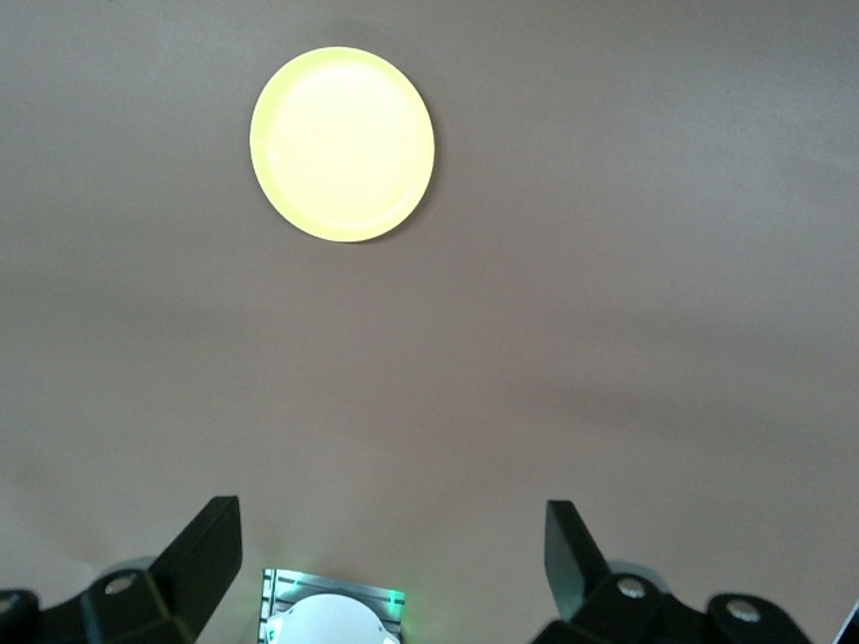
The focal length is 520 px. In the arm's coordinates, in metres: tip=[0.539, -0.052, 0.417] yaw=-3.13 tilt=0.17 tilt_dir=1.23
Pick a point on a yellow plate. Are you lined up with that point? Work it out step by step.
Yellow plate: at (341, 126)
Going straight down, the gripper lands at: (441, 272)
Gap right in the image ~ -0.098 m
Gap up in the image ~ 0.151 m
Image right, in the arm's axes = (cos(yaw), sin(yaw)) = (cos(-3.13), sin(-3.13)) = (-1.000, -0.012)
Image up, in the arm's axes = (-sin(yaw), cos(yaw)) = (0.012, -1.000)
Move = gap right * image right + gap up * image up = -0.098 * (-1.000, -0.012) + 0.151 * (0.012, -1.000) = (0.100, -0.150) m
Target = tip + move = (0.539, -0.052) + (0.100, -0.150) = (0.639, -0.202) m
Distance to move = sqrt(0.100**2 + (-0.150)**2) = 0.180 m
Lined up (within 0.02 m)? 0.180 >= 0.02, so no
